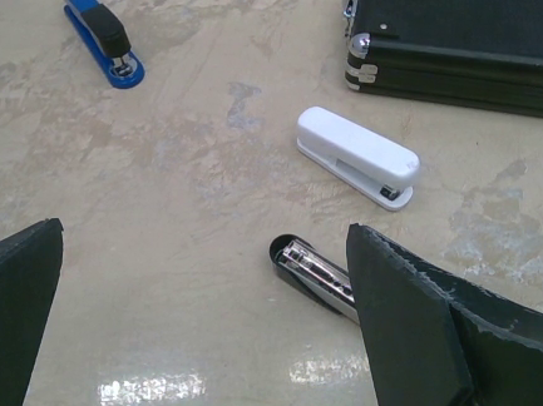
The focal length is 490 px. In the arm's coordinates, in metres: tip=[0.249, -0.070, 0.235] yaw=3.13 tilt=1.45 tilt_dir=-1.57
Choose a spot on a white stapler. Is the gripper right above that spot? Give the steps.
White stapler: pixel (371, 163)
Going straight down, the gripper lands at: (252, 374)
Error right in the picture ≈ 0.095 m
Error up in the picture ≈ 0.135 m
Picture right, in the arm's axes = (cos(yaw), sin(yaw)) = (cos(3.13), sin(3.13)) = (-1.000, 0.012)
Picture up, in the arm's axes = (-sin(yaw), cos(yaw)) = (-0.012, -1.000)
Move = error right × picture right + error up × picture up = 0.095 × (-1.000, 0.012) + 0.135 × (-0.012, -1.000) = (-0.097, -0.134) m
New position = tip + move = (0.249, -0.070) + (-0.097, -0.134) = (0.152, -0.204) m
Distance to move = √((-0.097)² + (-0.134)²) = 0.165 m
Lined up (within 0.02 m)? 0.165 ≥ 0.02, so no
